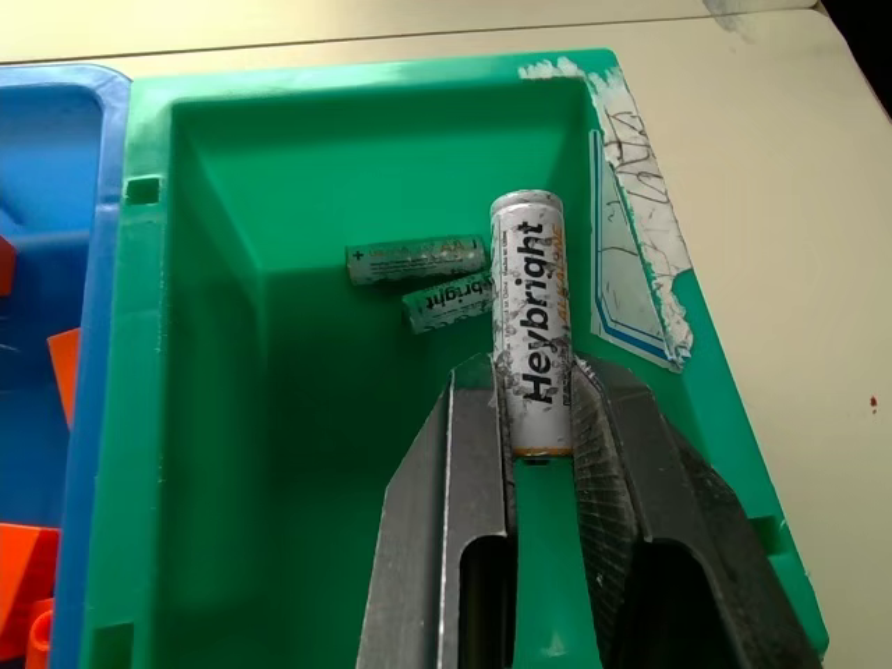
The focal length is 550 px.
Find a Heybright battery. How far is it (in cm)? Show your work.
Pixel: (530, 339)
Endpoints: (494, 324), (569, 321)
Size in pixels = √((569 − 494)² + (324 − 321)²) = 75 px
Actual size ≈ 1.3 cm
Distance from the camera = focal length × actual size / size in pixels = 550 × 1.3 / 75 = 9.5 cm
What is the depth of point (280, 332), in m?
0.188
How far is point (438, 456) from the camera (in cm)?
6.9
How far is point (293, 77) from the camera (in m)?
0.132
